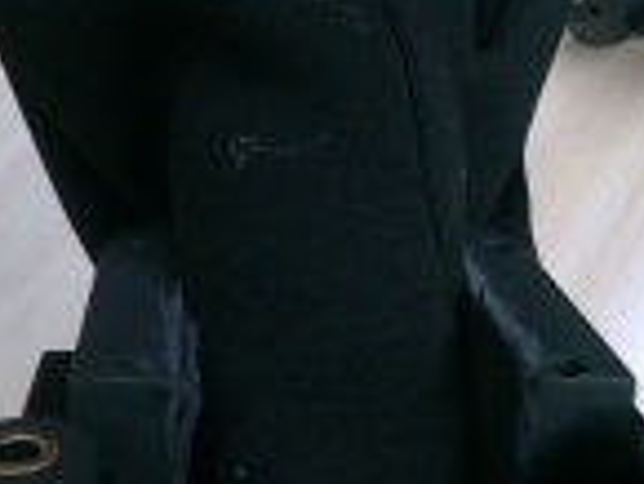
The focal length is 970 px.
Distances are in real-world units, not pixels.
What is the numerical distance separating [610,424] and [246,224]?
3.5 centimetres

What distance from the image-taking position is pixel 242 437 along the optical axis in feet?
0.28

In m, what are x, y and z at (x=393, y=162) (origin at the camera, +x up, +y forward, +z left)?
(0.007, 0.090, -0.006)

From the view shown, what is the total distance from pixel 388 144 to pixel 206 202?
1.8 centimetres

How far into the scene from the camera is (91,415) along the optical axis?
76mm

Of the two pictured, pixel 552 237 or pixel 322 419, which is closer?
pixel 322 419

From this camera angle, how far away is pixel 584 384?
79mm

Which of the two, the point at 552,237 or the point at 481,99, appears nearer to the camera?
the point at 481,99

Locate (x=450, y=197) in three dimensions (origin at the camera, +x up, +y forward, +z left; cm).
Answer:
(0.4, 9.4, -1.2)

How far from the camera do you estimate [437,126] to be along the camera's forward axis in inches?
3.67

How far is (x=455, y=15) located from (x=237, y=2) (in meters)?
0.02

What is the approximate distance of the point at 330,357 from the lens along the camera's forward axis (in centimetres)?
8.8

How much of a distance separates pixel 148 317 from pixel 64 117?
27 mm

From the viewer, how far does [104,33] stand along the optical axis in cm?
9.2

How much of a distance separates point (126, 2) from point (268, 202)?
23 mm

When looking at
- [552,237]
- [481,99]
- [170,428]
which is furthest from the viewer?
[552,237]

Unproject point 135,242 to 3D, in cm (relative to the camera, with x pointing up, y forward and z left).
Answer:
(0.0, 9.9, 2.0)

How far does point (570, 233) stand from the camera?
0.30m

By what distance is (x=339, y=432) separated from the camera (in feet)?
0.29

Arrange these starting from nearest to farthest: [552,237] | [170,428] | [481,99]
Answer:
[170,428] < [481,99] < [552,237]

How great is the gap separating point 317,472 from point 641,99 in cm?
26.1

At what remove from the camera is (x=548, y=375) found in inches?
3.13
